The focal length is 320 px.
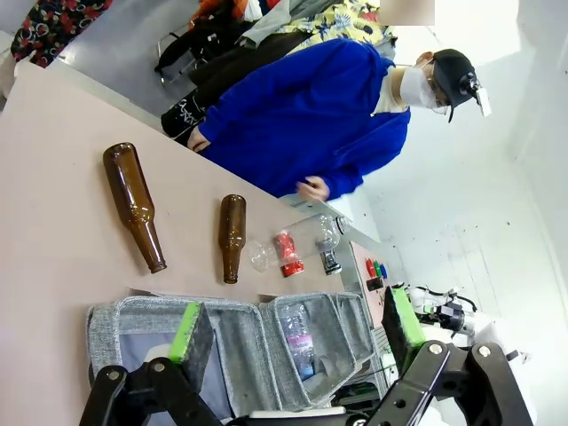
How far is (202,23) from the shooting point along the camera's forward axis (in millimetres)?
1929

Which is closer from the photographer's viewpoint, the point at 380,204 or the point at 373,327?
the point at 373,327

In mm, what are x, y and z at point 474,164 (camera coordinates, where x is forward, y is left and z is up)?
(3250, -2180, 615)

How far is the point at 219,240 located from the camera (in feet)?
2.054

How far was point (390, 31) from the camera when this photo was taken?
117.6cm

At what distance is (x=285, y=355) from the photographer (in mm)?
540

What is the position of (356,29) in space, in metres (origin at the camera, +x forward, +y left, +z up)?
(1.153, -0.292, 0.777)

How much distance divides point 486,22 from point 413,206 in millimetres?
2344

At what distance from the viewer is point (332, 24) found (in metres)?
1.147

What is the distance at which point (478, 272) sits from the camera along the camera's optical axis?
9.635ft

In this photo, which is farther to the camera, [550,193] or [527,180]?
[527,180]

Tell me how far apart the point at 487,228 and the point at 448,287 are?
0.775 meters

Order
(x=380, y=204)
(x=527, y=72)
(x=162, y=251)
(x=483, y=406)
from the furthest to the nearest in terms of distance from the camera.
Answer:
1. (x=380, y=204)
2. (x=527, y=72)
3. (x=162, y=251)
4. (x=483, y=406)

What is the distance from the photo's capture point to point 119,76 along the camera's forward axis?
160.3 centimetres

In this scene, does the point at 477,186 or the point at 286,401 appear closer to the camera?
the point at 286,401

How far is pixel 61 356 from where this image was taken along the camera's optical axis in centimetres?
27.6

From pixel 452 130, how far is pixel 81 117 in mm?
2981

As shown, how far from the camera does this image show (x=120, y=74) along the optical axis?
1.614 metres

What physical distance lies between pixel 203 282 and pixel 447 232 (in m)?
3.318

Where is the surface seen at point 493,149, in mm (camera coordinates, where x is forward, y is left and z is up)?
(2983, -2284, 753)

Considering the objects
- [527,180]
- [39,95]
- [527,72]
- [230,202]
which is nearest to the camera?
[39,95]

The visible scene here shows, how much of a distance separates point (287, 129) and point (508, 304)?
121.52 inches

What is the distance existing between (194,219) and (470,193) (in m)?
3.457
